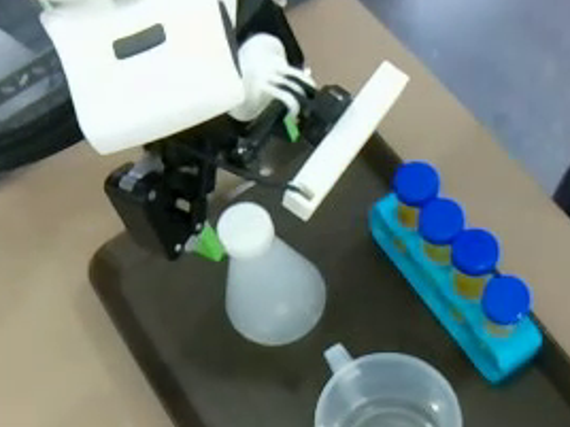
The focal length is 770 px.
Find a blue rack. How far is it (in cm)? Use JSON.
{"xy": [496, 357], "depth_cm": 56.6}
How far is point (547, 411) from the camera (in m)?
0.602
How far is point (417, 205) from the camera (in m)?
0.560
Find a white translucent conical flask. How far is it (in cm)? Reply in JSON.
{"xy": [275, 289], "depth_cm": 57.2}
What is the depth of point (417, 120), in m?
0.717
